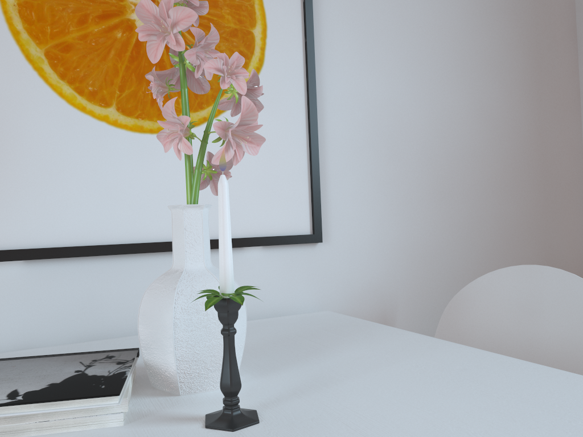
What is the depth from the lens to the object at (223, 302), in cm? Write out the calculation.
Edge pixels: (224, 177), (228, 431)
Physical size across the view: about 27.7 cm
Apparent size = sqrt((228 - 224)^2 + (431 - 177)^2) = 254 px
Focal length: about 500 px
Depth = focal length * physical size / apparent size = 500 * 27.7 / 254 = 54.5 cm
